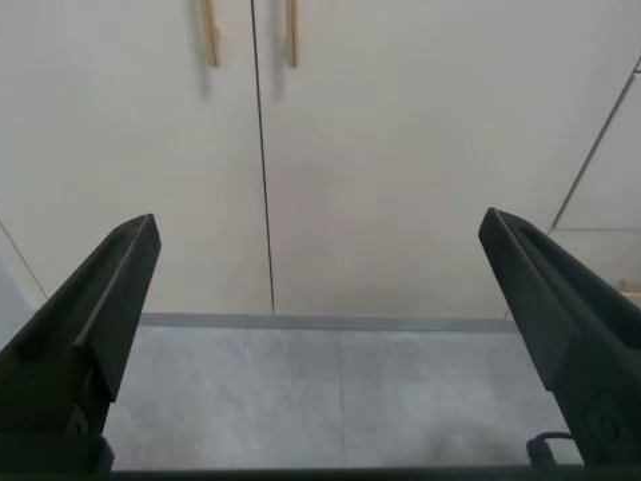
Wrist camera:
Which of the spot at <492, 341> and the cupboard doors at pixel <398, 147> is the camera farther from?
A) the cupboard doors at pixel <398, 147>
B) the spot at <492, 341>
B
